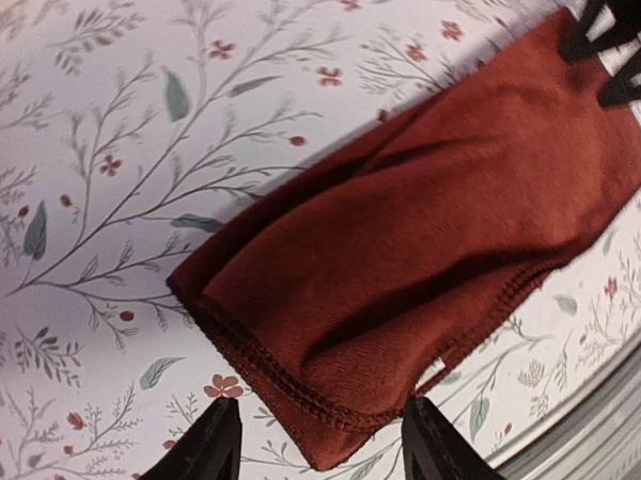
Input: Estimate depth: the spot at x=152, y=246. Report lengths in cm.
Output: 17.3
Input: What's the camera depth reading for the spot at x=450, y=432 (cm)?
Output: 7.1
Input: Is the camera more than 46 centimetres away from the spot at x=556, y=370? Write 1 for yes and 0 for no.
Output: 0
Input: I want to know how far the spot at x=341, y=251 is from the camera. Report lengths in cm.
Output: 17.1
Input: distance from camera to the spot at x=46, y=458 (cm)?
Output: 15.9
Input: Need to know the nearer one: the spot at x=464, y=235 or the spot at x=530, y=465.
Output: spot at x=464, y=235
